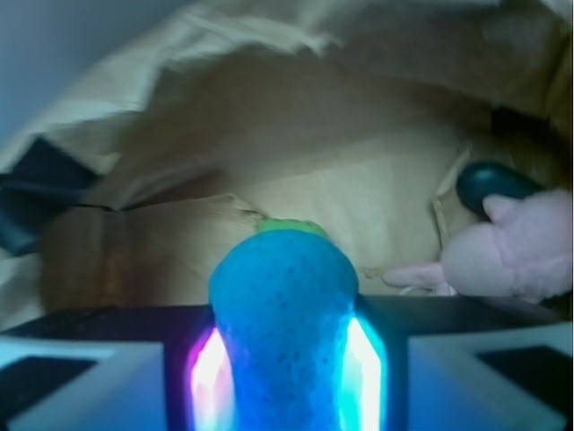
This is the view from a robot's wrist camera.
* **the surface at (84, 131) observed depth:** 92 mm
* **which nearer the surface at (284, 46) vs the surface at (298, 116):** the surface at (284, 46)
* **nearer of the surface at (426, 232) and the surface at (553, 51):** the surface at (553, 51)
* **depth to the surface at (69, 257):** 149 mm
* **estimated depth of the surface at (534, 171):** 146 mm
